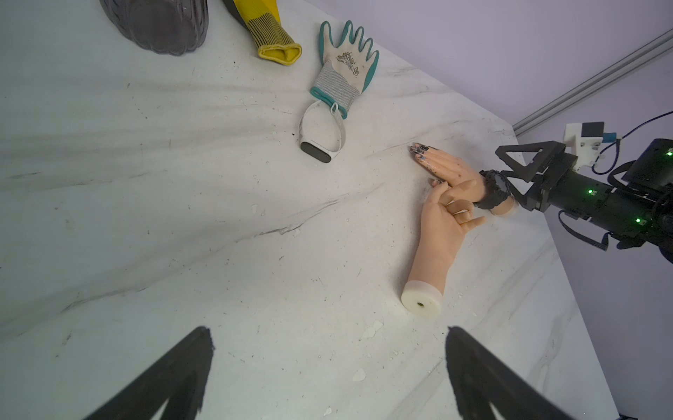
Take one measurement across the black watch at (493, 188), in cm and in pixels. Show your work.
Actual span ≈ 7.0 cm
Opposite edges: (490, 209), (497, 171)
Span in pixels = √((497 − 490)² + (209 − 171)²) = 39 px
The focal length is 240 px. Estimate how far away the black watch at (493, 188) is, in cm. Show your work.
Distance = focal length × actual span ÷ span in pixels = 240 × 7.0 ÷ 39 = 43.1 cm
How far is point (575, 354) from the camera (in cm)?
48.3
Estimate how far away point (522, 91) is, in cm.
66.8
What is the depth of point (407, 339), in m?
0.306
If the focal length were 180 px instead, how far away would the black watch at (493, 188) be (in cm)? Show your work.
Distance = focal length × actual span ÷ span in pixels = 180 × 7.0 ÷ 39 = 32.3 cm
